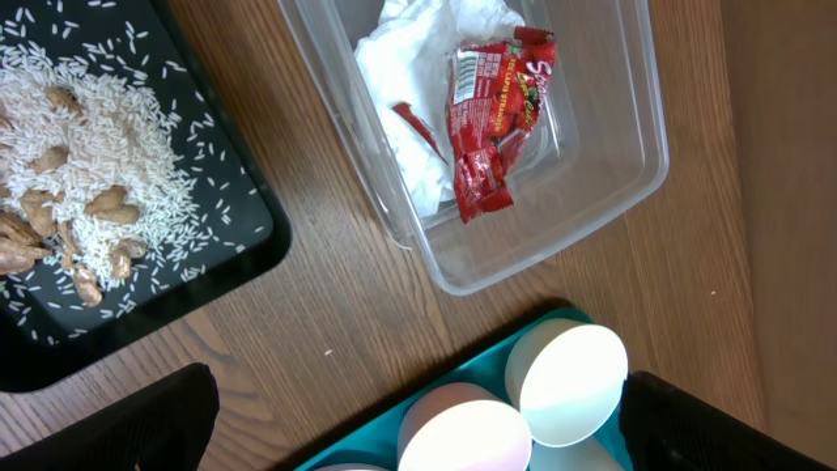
Okay, and how long is the red snack wrapper at column 501, row 71? A rough figure will do. Spell it out.
five inches
how far is the red snack wrapper at column 501, row 71 from the black tray at column 80, row 335 in real life
A rough figure will do. Spell it out.
thirteen inches
If I'm looking through this camera, how far away is the red snack wrapper at column 501, row 71? A rough figure will do. Spell it out.
eleven inches
Find the distance between the black tray and the camera. A rough figure will do. Spell it out.
eleven inches
How wide is the red snack wrapper at column 501, row 71, for grasping purposes? A rough figure will do. Spell it out.
two inches
